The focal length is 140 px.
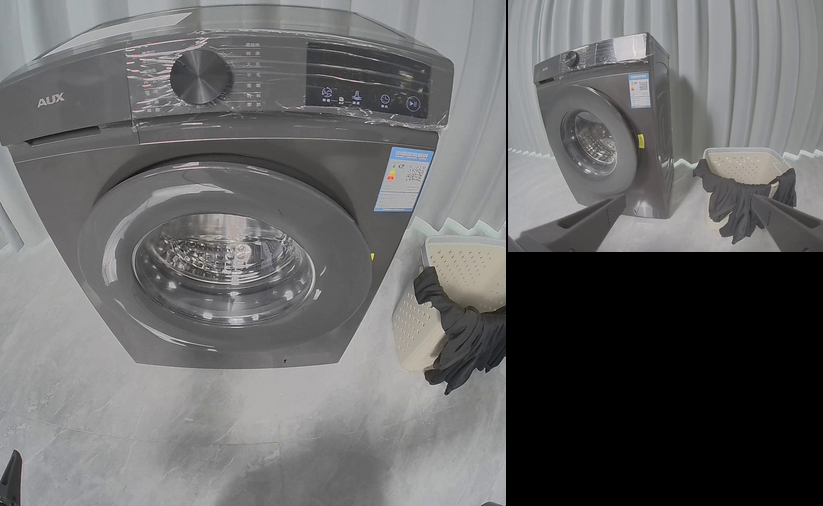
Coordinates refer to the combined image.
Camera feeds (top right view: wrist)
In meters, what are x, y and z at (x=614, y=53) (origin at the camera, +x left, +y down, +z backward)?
(0.170, -0.230, -0.400)

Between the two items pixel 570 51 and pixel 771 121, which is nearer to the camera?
pixel 570 51

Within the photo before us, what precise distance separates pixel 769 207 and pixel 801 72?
54.03 inches

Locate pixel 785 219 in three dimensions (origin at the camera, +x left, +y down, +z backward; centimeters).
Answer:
(-6.7, 5.5, -5.0)

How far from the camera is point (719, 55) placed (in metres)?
0.833

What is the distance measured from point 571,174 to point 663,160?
468 mm

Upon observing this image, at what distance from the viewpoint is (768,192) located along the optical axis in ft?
1.253

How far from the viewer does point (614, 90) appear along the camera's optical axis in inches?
17.51

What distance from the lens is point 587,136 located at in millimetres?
631

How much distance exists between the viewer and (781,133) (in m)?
0.906

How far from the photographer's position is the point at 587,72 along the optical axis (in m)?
0.436

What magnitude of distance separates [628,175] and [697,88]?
702 mm

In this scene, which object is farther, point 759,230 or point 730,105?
point 730,105

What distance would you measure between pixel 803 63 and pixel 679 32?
107.1 centimetres

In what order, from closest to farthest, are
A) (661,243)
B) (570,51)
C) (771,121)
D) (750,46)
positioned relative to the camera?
(570,51), (661,243), (750,46), (771,121)

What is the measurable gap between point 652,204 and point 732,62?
98.0cm

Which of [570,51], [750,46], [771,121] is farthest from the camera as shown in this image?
[771,121]

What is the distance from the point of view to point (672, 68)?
0.906 m

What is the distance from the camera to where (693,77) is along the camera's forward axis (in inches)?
34.64

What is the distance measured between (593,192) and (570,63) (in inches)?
24.37

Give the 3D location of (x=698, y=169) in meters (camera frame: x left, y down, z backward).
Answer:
(-0.122, 0.165, -0.491)

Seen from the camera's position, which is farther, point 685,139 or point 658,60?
point 685,139

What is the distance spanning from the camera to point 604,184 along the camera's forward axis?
554 mm
